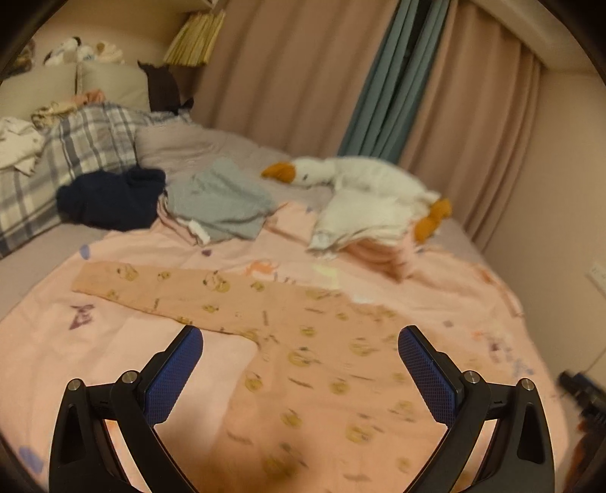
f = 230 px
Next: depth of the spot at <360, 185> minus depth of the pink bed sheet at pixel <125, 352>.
By about 65.4 centimetres.

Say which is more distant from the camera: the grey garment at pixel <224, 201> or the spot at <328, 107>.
It's the spot at <328, 107>.

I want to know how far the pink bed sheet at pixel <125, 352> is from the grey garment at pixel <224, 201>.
Estimated: 43.4 centimetres.

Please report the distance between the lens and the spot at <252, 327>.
I'd say 34.6 centimetres.

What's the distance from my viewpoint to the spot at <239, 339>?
I'd estimate 31.9 centimetres.

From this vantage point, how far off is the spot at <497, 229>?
Close to 127.9 centimetres.

